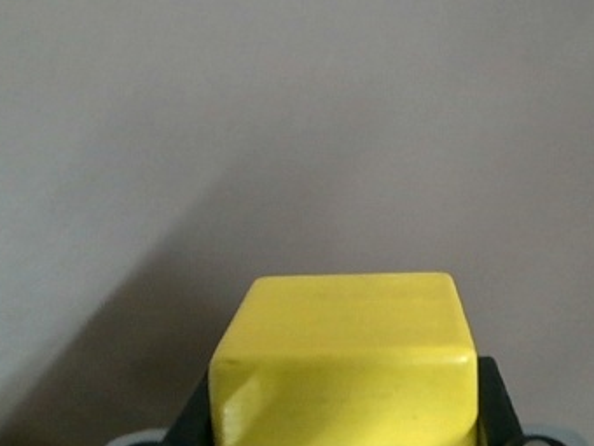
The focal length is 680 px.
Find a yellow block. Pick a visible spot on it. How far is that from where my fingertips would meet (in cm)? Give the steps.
Where the fingertips would meet: pixel (352, 389), depth ≈ 16.4 cm
Yellow block: pixel (345, 385), depth ≈ 13.0 cm
Forward = object depth − fingertip depth = 13.0 − 16.4 = -3.4 cm
Right of the fingertips ≈ 0.1 cm
Down from the fingertips ≈ -1.3 cm
Total distance = √(forward² + right² + down²) = √((-3.4)² + 0.1² + (-1.3)²) = 3.6 cm
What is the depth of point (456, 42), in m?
0.37
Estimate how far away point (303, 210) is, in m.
0.37
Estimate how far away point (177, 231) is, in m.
0.37
